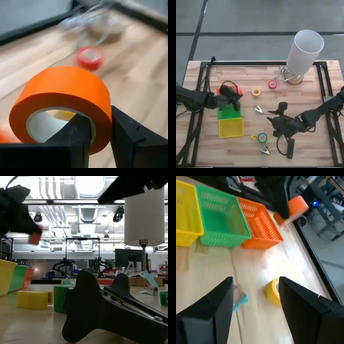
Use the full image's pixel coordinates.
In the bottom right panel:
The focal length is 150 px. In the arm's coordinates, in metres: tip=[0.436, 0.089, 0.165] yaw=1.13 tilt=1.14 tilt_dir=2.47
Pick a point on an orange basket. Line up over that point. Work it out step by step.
Orange basket: at (259, 223)
Spot straight below the gripper: (199, 340)
Error right in the picture ≈ 0.118 m
Error up in the picture ≈ 0.344 m
Picture right, in the arm's axes = (cos(yaw), sin(yaw)) = (cos(1.13), sin(1.13)) = (0.427, 0.904)
Picture up, in the arm's axes = (-sin(yaw), cos(yaw)) = (-0.904, 0.427)
Move = error right * picture right + error up * picture up = 0.118 * (0.427, 0.904) + 0.344 * (-0.904, 0.427) = (-0.261, 0.254) m
Target = tip + move = (0.436, 0.089) + (-0.261, 0.254) = (0.175, 0.343) m
Length of the move = sqrt((-0.261)^2 + 0.254^2) = 0.364 m
Already lined up (within 0.02 m)? 0.364 >= 0.02, so no
